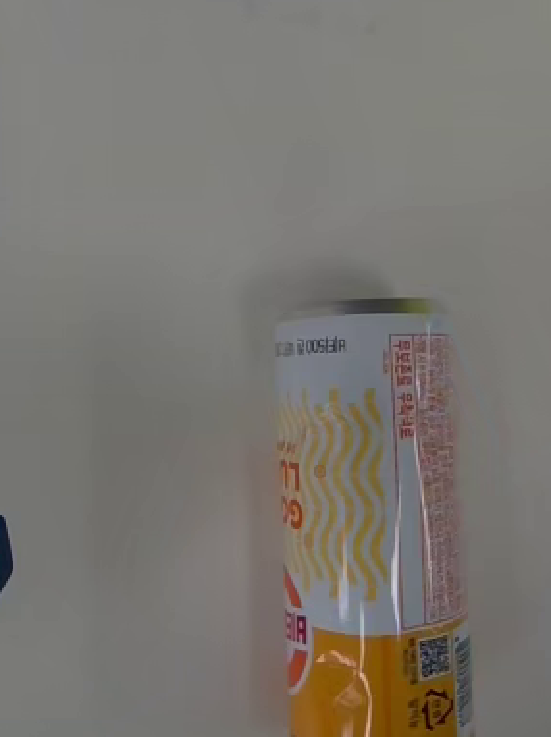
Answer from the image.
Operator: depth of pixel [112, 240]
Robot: approx. 23.7 centimetres
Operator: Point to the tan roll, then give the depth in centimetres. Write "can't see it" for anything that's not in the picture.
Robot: can't see it
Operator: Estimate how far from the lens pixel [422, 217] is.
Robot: approx. 25.8 centimetres
